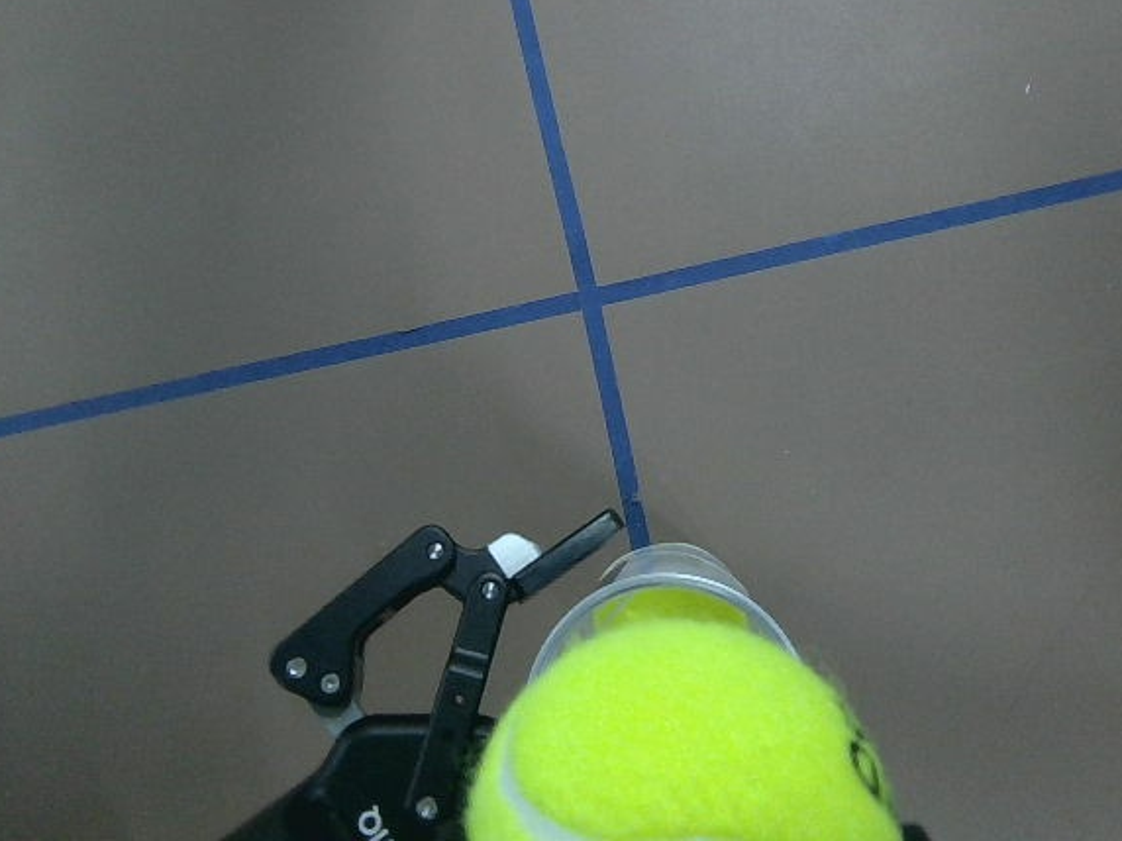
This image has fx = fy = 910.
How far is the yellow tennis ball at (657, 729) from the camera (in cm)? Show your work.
Real size ~ 5.5 cm
Edges: (497, 729), (858, 729)
Size in the image = 858 - 497 = 361 px
Depth = focal length * real size / size in the image = 910 * 5.5 / 361 = 13.9 cm
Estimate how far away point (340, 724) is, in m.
0.266
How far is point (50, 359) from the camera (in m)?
0.478
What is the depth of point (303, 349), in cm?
46.9
